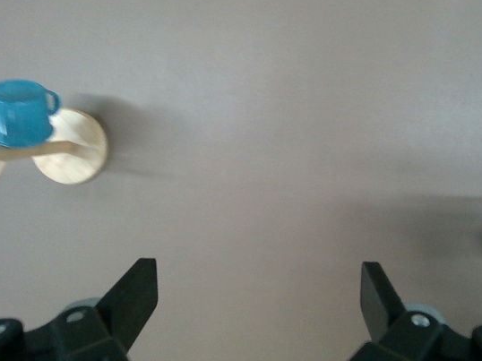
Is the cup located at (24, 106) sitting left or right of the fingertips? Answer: My answer: left.
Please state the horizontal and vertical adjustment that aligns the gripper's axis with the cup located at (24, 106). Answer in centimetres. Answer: Move the gripper 32.2 cm left and 9.4 cm up.
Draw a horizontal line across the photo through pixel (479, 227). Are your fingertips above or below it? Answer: In the photo, the fingertips are below pixel (479, 227).
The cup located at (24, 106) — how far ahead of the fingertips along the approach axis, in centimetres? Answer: Still 28.9 cm.
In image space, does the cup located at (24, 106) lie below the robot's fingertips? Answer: No.
